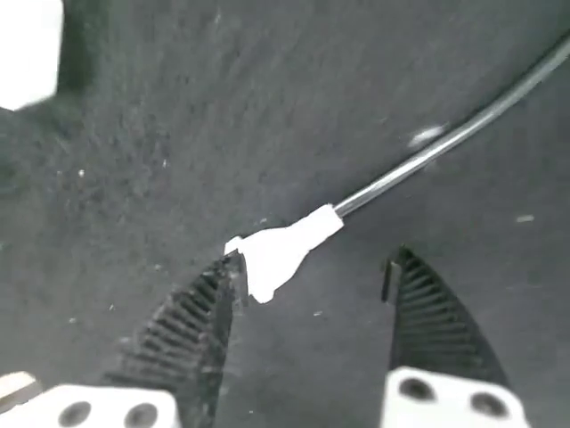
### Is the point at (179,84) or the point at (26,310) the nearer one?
It looks like the point at (179,84) is nearer.

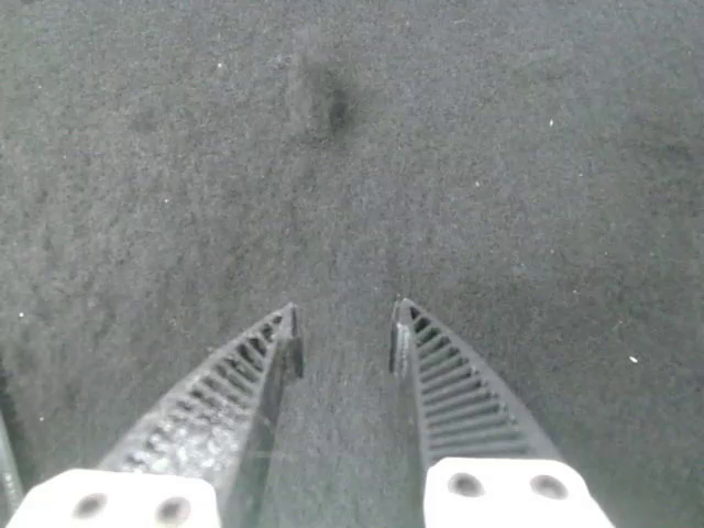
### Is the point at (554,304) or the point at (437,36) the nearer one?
It looks like the point at (554,304) is nearer.

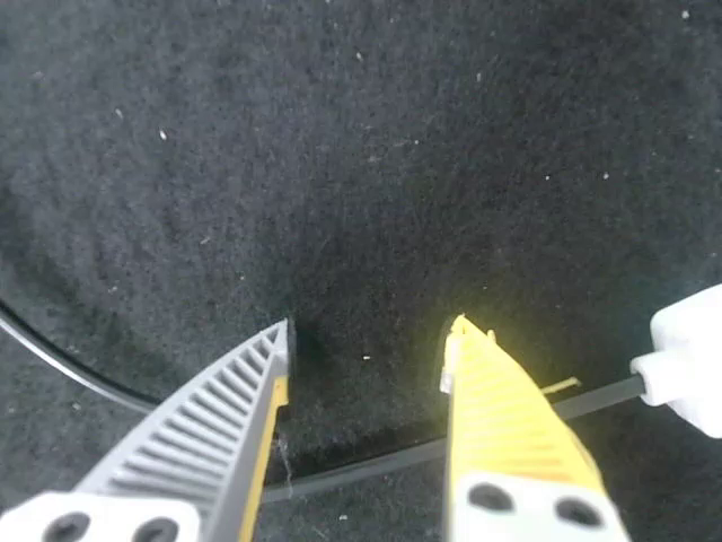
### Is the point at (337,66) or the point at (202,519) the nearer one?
It looks like the point at (202,519) is nearer.

